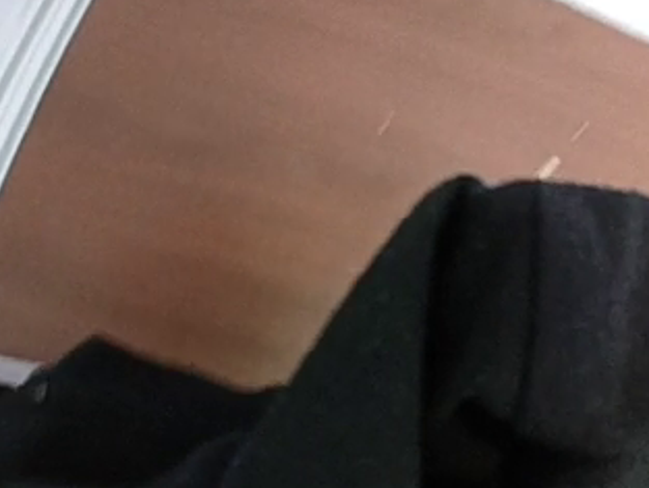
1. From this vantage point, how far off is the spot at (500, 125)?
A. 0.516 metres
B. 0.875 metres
A.
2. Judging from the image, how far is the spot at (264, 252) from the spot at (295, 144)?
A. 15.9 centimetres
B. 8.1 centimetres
B.
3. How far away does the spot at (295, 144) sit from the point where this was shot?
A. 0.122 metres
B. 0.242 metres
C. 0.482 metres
C.
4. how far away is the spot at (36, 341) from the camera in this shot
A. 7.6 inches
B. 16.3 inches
B.
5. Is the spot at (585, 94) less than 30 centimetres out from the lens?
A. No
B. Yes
A.
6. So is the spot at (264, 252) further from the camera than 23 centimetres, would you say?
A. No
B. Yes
B.
